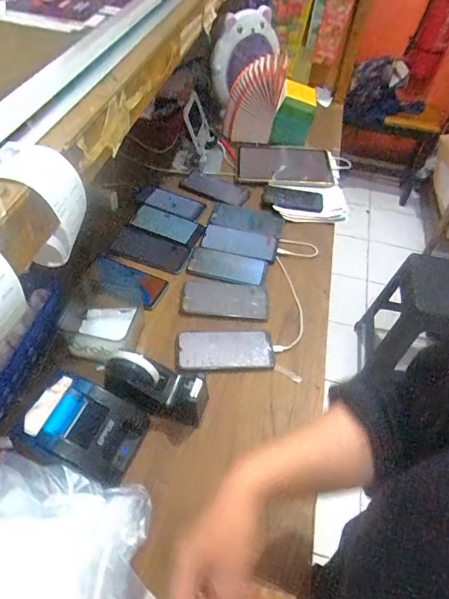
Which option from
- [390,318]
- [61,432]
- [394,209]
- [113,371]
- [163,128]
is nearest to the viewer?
[61,432]

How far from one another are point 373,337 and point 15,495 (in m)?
1.497

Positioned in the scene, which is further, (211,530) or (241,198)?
(241,198)

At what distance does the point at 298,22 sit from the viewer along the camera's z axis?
134.7cm

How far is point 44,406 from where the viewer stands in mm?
549

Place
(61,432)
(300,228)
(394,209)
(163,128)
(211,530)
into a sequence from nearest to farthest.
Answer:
1. (211,530)
2. (61,432)
3. (300,228)
4. (163,128)
5. (394,209)

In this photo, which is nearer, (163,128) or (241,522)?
(241,522)

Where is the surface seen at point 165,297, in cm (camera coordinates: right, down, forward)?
(-11.2, -0.4, 79.9)

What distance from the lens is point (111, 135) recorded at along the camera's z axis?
507 millimetres

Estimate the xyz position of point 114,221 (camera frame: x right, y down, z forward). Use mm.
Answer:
(-245, -172, 927)

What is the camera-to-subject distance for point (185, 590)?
35.6cm

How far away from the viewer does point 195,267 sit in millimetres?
843

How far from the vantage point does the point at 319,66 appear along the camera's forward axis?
1400 millimetres

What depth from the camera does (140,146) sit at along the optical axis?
109.9 cm

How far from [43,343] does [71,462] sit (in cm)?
22.1

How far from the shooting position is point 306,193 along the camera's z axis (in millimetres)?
1028

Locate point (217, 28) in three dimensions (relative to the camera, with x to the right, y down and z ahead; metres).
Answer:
(-0.019, -0.770, 1.186)

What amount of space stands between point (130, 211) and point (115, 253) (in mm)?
126

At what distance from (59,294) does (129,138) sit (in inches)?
21.67

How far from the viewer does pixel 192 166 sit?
111.8 centimetres

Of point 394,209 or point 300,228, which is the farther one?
point 394,209

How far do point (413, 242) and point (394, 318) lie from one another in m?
1.104

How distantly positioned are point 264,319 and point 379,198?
5.845ft
